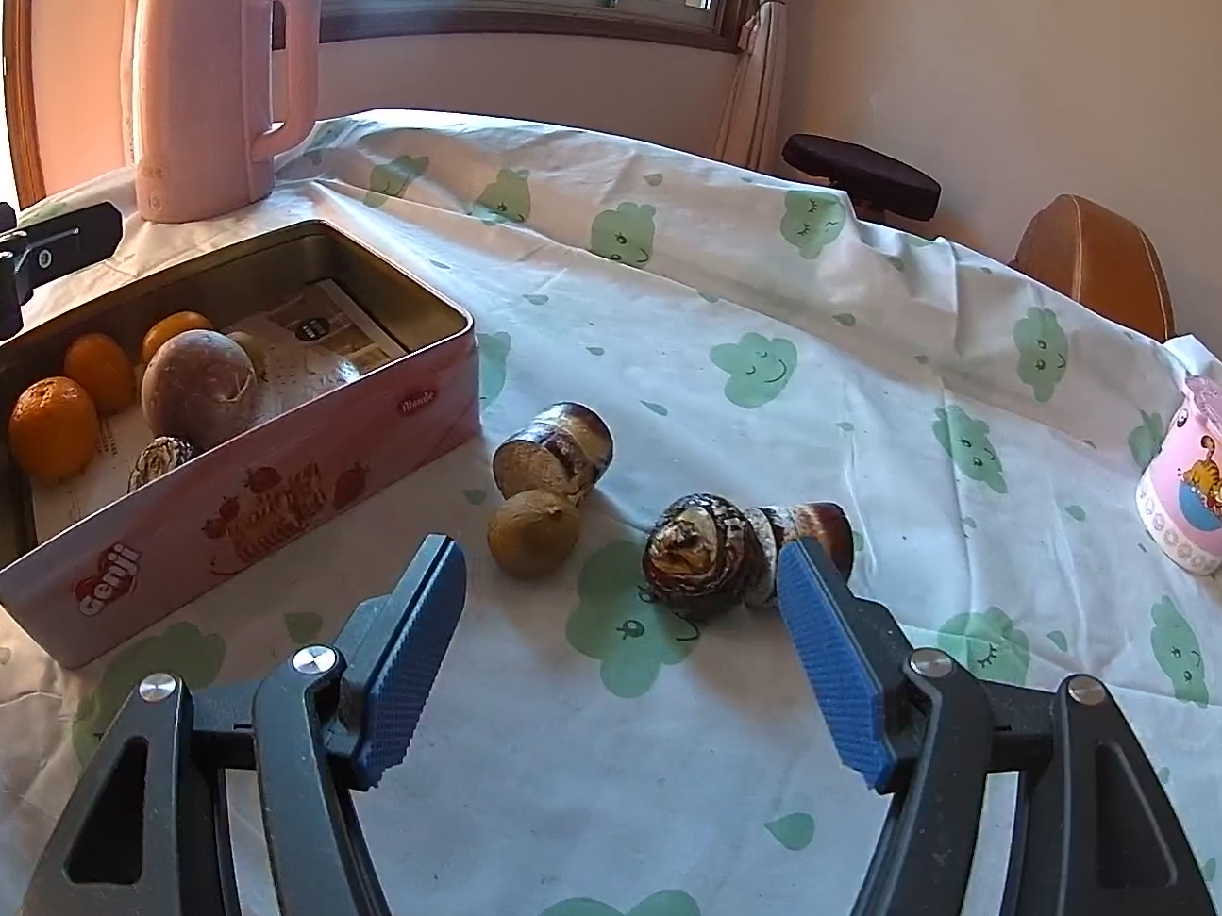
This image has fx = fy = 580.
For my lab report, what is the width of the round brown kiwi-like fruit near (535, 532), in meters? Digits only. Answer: 0.029
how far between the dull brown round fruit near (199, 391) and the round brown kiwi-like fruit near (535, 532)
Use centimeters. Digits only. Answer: 13.0
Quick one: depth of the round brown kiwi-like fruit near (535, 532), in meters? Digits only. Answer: 0.166
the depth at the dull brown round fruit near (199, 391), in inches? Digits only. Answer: 6.5
